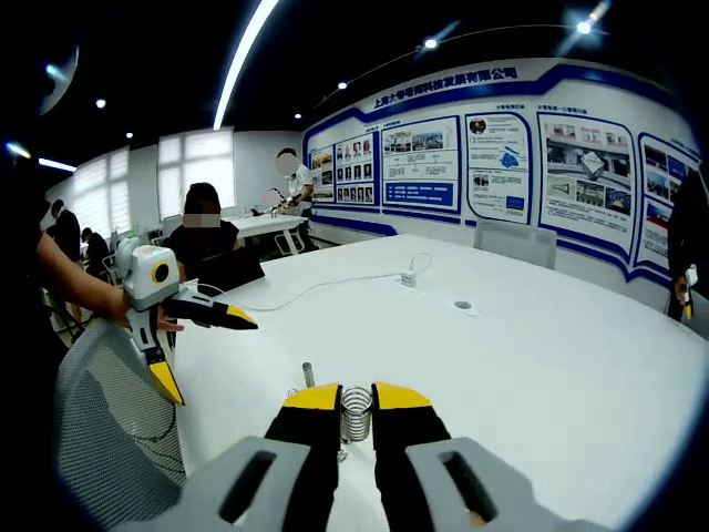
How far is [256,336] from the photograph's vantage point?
413 millimetres

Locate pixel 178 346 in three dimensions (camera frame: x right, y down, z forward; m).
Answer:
(-0.366, 0.148, 0.353)

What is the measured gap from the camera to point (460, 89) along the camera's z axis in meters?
1.676

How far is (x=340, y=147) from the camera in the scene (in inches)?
136.62

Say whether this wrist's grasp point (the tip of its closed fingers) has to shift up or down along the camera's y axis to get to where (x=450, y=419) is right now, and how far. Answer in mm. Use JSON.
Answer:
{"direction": "down", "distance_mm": 119}

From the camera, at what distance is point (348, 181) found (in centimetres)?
353.7

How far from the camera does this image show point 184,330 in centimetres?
40.7

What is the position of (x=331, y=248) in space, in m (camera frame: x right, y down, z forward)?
(-0.123, -0.113, 1.047)

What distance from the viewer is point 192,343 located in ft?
1.214

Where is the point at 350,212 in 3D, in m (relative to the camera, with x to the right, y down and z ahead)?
(-0.135, -1.001, 3.700)

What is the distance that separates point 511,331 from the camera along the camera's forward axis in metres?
0.391

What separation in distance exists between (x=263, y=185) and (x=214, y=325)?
15.610 feet

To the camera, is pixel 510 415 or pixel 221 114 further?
pixel 221 114

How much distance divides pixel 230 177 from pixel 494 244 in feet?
15.051

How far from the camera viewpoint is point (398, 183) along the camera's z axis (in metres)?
2.745

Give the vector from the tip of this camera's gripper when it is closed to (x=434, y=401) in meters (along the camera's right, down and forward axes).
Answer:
(0.097, 0.108, 0.139)

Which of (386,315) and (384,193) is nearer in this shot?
(386,315)

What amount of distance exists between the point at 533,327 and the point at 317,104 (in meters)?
4.846

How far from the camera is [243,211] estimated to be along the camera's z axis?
3.981 metres

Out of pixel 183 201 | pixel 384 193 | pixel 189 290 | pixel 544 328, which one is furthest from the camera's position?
pixel 183 201

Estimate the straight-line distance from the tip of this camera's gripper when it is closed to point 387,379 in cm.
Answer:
21.0

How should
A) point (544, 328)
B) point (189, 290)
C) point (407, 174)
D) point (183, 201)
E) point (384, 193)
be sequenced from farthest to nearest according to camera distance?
point (183, 201) → point (384, 193) → point (407, 174) → point (544, 328) → point (189, 290)

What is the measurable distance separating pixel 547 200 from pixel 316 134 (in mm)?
4112

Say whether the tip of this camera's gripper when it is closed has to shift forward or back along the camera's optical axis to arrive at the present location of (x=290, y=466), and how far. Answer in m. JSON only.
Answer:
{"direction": "back", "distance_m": 0.083}

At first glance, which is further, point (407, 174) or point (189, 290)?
point (407, 174)

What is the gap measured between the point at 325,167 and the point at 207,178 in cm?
232.5

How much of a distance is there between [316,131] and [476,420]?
4884 millimetres
